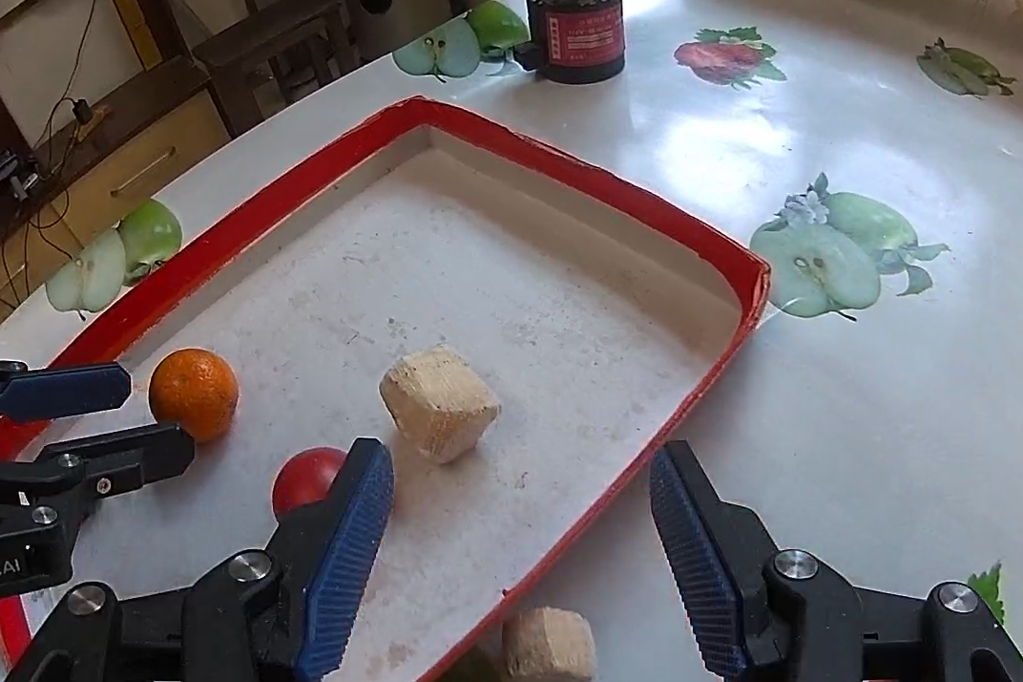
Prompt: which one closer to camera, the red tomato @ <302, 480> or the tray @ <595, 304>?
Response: red tomato

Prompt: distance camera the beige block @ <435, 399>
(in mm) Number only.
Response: 173

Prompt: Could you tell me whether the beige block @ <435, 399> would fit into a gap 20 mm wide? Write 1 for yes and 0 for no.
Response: 0

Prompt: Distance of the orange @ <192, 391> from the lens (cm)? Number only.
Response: 18.6

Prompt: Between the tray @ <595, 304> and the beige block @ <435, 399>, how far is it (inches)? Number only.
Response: 3.1

